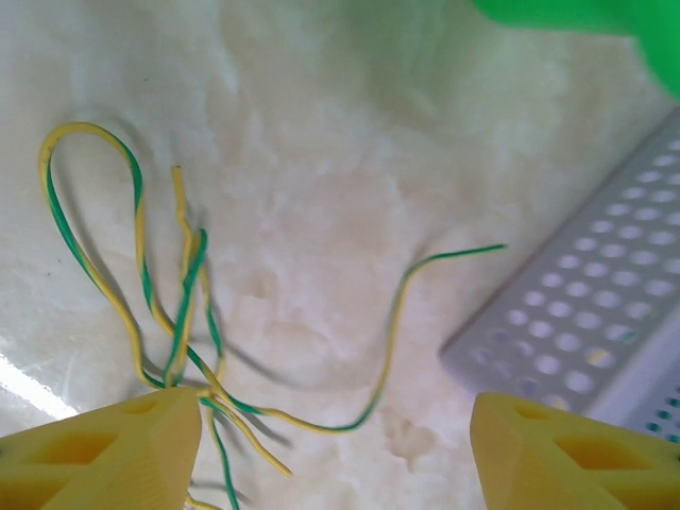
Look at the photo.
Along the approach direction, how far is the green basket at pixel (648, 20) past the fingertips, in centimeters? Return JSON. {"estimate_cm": 4.2}
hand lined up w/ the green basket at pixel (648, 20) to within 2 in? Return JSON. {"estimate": false}
